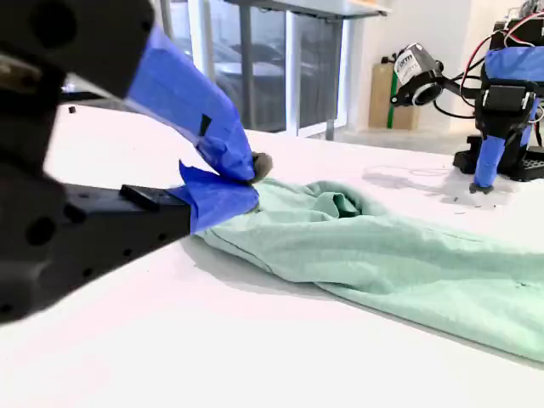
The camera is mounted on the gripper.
22 centimeters: is the point at x=180, y=365 farther than that from the camera? True or false? Answer: False
Can you tell me whether the point at x=312, y=339 or the point at x=364, y=53 is closer to the camera? Answer: The point at x=312, y=339
how far apart the point at x=312, y=339 and the point at x=331, y=207 Answer: Approximately 13.3 centimeters
Compute the depth of the point at x=331, y=207 in camera coordinates. Answer: Approximately 29.1 centimeters
Compute the depth of the point at x=244, y=361 in camera coordinates. Answer: Approximately 16.4 centimeters
Based on this photo, what's the distance between the point at x=244, y=361 and the point at x=180, y=365? Answer: Approximately 2.8 centimeters
If I'm looking through this camera, how far away is the point at x=217, y=318? Answer: Approximately 19.4 centimeters
How far from the camera would you say the point at x=466, y=361 is? Answer: Approximately 16.4 centimeters
